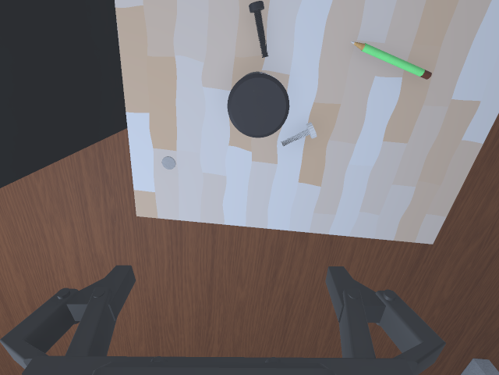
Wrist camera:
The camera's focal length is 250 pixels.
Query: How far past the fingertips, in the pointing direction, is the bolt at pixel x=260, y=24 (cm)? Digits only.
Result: 29.6
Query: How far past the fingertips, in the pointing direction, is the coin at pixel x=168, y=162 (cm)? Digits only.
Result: 29.9
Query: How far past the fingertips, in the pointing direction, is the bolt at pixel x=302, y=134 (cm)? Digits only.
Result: 28.7
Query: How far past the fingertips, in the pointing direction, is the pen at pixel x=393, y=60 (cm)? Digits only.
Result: 29.6
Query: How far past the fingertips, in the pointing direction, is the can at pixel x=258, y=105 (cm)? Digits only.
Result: 18.4
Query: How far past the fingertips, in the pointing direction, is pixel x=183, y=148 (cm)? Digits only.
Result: 30.2
